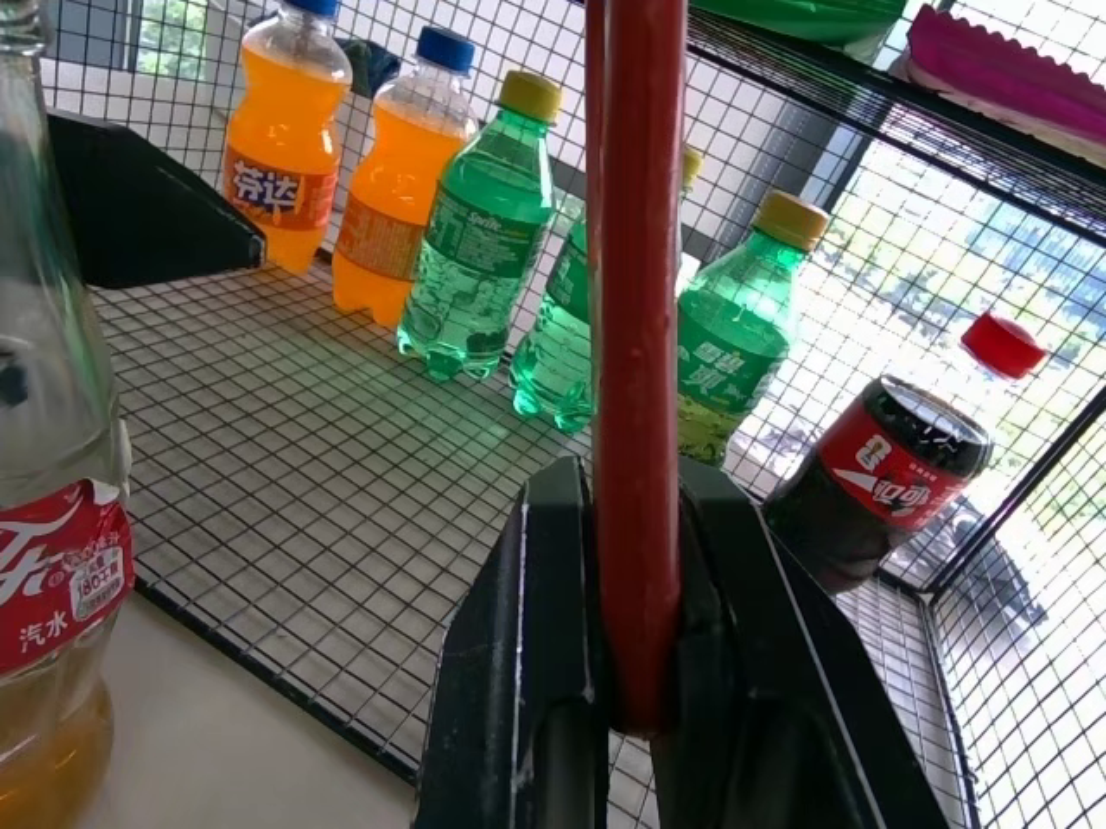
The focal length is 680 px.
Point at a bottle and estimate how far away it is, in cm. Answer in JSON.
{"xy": [424, 120], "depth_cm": 35.2}
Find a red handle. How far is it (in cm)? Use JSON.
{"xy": [635, 130], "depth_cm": 6.1}
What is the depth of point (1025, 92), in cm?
14.2
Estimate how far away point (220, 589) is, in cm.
21.8
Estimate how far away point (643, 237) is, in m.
0.062
